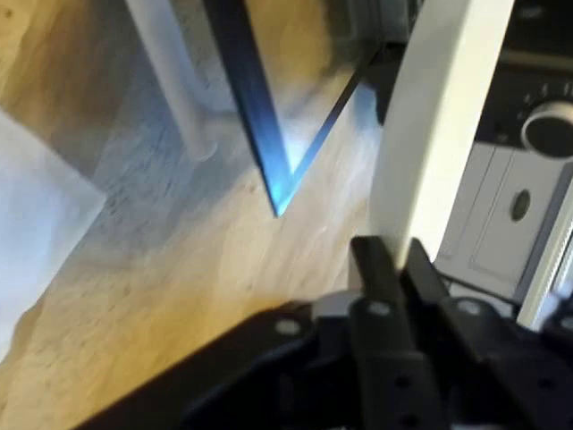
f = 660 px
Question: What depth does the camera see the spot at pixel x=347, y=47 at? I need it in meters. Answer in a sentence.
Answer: The estimated depth of the spot at pixel x=347, y=47 from the camera is 0.487 m.

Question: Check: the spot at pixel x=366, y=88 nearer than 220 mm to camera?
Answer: nope

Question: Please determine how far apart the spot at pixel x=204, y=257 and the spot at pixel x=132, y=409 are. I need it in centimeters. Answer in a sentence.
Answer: The vector from the spot at pixel x=204, y=257 to the spot at pixel x=132, y=409 has a length of 33.9 cm.

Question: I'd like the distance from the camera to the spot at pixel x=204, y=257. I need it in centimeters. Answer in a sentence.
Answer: Measured from the camera, the spot at pixel x=204, y=257 is 43.6 cm away.

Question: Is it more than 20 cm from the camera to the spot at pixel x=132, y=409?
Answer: nope

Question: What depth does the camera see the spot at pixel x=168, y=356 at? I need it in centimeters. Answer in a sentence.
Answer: From the lens, the spot at pixel x=168, y=356 is about 44.0 cm away.

